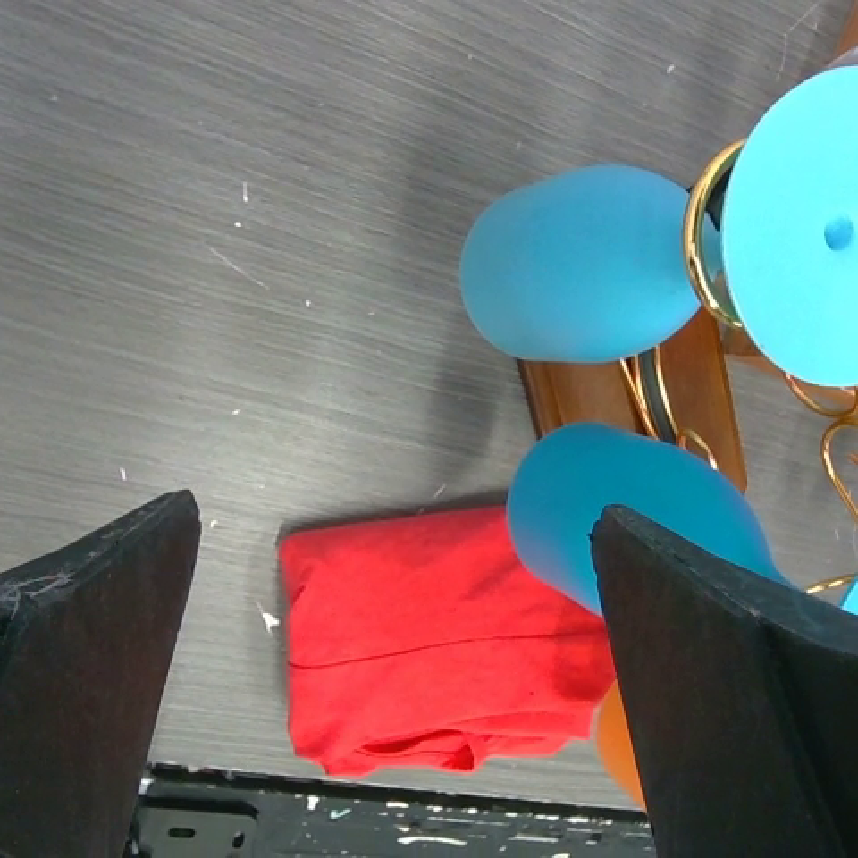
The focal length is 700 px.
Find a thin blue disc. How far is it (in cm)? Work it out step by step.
Location: (846, 218)
Edges: (848, 67), (848, 385)
Size in the image = 385 - 67 = 318 px
Real size ~ 7.4 cm
Distance = focal length * real size / size in the image = 700 * 7.4 / 318 = 16.3 cm
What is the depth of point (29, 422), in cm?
36.5
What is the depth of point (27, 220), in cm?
34.9
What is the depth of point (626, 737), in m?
0.330
